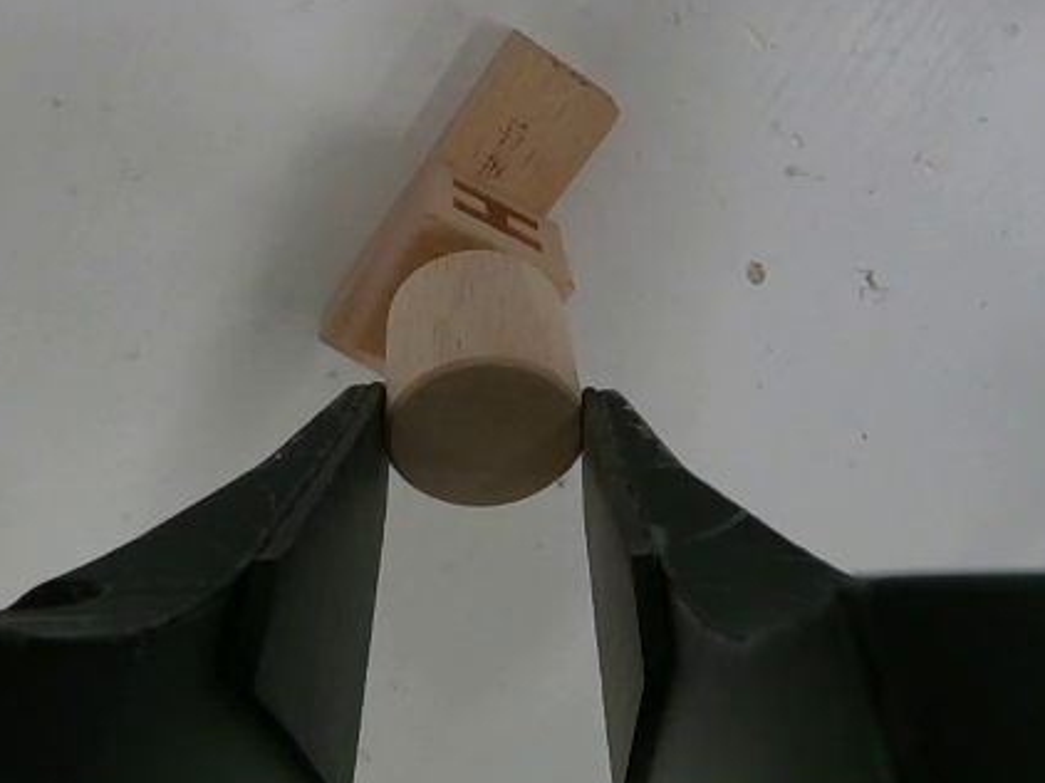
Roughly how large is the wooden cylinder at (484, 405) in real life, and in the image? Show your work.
True size ≈ 3.9 cm
Edges: (484, 251), (484, 504)
Size in pixels = 504 - 251 = 253 px
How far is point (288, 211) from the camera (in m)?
0.204
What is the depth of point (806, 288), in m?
0.221
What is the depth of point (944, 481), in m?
0.250
